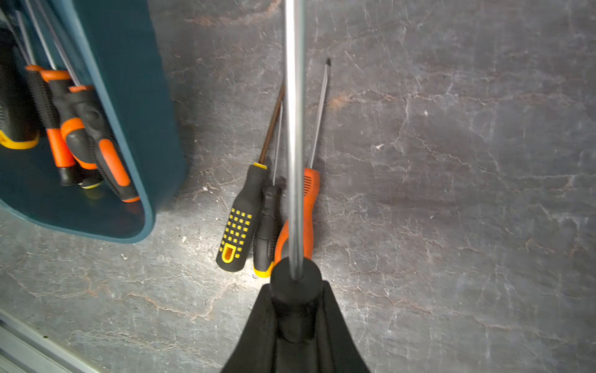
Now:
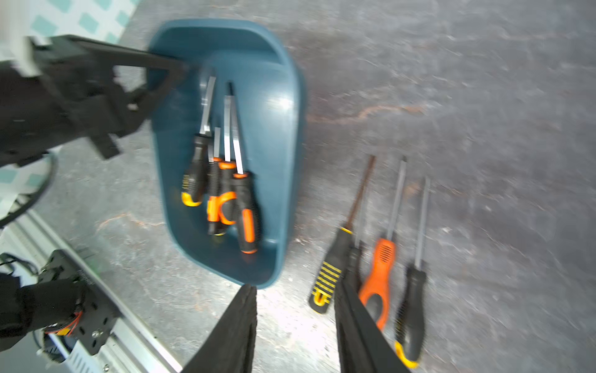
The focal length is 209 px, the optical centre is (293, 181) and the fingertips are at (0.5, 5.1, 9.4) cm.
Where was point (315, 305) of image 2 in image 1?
[223, 263]
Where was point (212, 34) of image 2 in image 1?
out of view
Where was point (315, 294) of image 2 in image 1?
[223, 249]
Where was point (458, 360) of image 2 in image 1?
[392, 291]
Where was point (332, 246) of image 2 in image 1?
[243, 188]
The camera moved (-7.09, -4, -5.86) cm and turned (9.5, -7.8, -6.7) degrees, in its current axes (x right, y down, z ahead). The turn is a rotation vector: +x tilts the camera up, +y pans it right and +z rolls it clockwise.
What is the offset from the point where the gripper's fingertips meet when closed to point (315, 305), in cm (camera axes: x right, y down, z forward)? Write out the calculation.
In image 1: (223, 263)
Lens distortion: small
Without the rotation = (223, 263) rotated by (-9.5, 7.8, 6.7) degrees = (238, 294)
Disparity in x = 238 - 315 = -77 px
Pixels from centre = 238 - 293 = -55 px
Depth = (focal length * move right - pixels from centre * move ahead) / disparity = (209 * (-7.09) - (-55) * (-5.86)) / (-77) = (-1481.81 - 322.3) / (-77) = -1804.11 / (-77) = 23.4 cm
Right of the camera ≈ 2.4 cm
Down from the camera ≈ 13.0 cm
Offset = (right, down, depth) - fingertips = (2.4, 13.0, 23.4) - (0.5, 5.1, 9.4) = (1.9, 7.9, 14.0) cm
Between the fingers? no
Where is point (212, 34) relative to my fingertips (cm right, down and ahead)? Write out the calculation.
In image 1: out of view, so can't triangulate
Estimated depth ≈ 18.6 cm
Right of the camera ≈ -7.2 cm
Down from the camera ≈ -12.1 cm
Offset = (right, down, depth) - fingertips = (-7.2, -12.1, 18.6) - (0.5, 5.1, 9.4) = (-7.7, -17.2, 9.2) cm
Between the fingers? no
